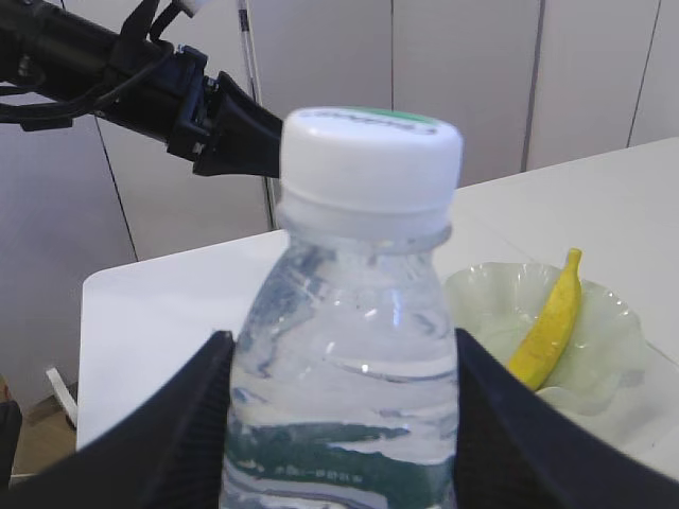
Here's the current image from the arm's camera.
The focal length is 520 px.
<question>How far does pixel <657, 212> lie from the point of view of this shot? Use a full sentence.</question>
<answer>Pixel <657, 212> has a depth from the camera of 87.5cm.</answer>
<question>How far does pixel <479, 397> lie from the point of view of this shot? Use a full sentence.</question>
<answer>Pixel <479, 397> has a depth from the camera of 8.8cm.</answer>
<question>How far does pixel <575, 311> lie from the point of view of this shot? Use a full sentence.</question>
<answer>Pixel <575, 311> has a depth from the camera of 60.0cm.</answer>
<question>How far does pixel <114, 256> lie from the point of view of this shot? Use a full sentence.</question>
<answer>Pixel <114, 256> has a depth from the camera of 146.1cm.</answer>
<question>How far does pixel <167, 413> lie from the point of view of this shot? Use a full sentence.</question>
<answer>Pixel <167, 413> has a depth from the camera of 8.2cm.</answer>
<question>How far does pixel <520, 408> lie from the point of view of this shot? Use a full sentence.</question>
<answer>Pixel <520, 408> has a depth from the camera of 8.3cm.</answer>
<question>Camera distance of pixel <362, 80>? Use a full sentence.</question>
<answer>Measured from the camera, pixel <362, 80> is 143.1cm away.</answer>
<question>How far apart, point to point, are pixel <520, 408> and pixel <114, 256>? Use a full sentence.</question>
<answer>Measured in 3D, the distance from pixel <520, 408> to pixel <114, 256> is 152.9cm.</answer>
